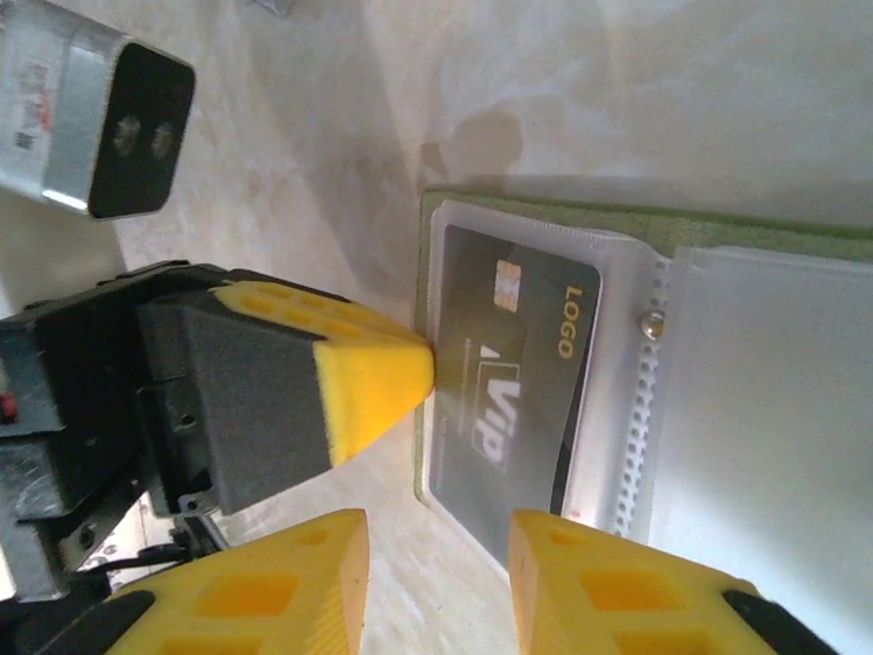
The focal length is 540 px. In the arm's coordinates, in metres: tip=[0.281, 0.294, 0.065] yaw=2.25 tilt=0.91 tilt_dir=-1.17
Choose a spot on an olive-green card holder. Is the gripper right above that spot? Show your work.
Olive-green card holder: pixel (546, 212)
Going straight down, the gripper lands at: (604, 456)
Gap right in the image ≈ -0.022 m
Gap up in the image ≈ 0.055 m
Image right, in the arm's axes = (cos(yaw), sin(yaw)) = (cos(2.25), sin(2.25)) = (-0.628, 0.778)
Image up, in the arm's axes = (-sin(yaw), cos(yaw)) = (-0.778, -0.628)
Move = gap right × image right + gap up × image up = -0.022 × (-0.628, 0.778) + 0.055 × (-0.778, -0.628) = (-0.029, -0.052) m
Target = tip + move = (0.281, 0.294) + (-0.029, -0.052) = (0.252, 0.242) m
Distance to move = √((-0.029)² + (-0.052)²) = 0.060 m
Lined up (within 0.02 m)? 0.060 ≥ 0.02, so no
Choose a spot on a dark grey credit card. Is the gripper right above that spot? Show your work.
Dark grey credit card: pixel (525, 363)
Going straight down, the gripper lands at: (604, 456)
Gap right in the image ≈ -0.019 m
Gap up in the image ≈ 0.019 m
Image right, in the arm's axes = (cos(yaw), sin(yaw)) = (cos(2.25), sin(2.25)) = (-0.628, 0.778)
Image up, in the arm's axes = (-sin(yaw), cos(yaw)) = (-0.778, -0.628)
Move = gap right × image right + gap up × image up = -0.019 × (-0.628, 0.778) + 0.019 × (-0.778, -0.628) = (-0.003, -0.027) m
Target = tip + move = (0.281, 0.294) + (-0.003, -0.027) = (0.278, 0.267) m
Distance to move = √((-0.003)² + (-0.027)²) = 0.027 m
Lined up (within 0.02 m)? 0.027 ≥ 0.02, so no
